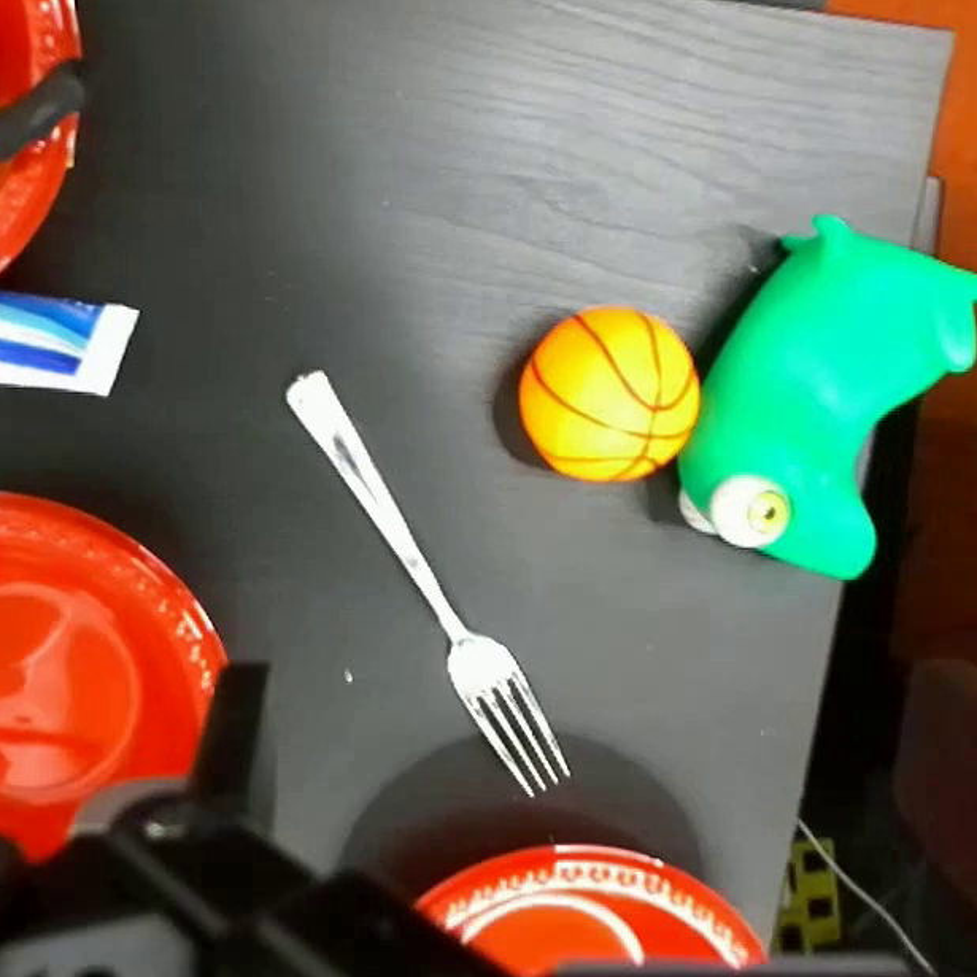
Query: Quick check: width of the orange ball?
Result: 6.3 cm
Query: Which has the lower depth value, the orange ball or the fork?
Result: the orange ball
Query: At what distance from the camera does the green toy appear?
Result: 40.5 cm
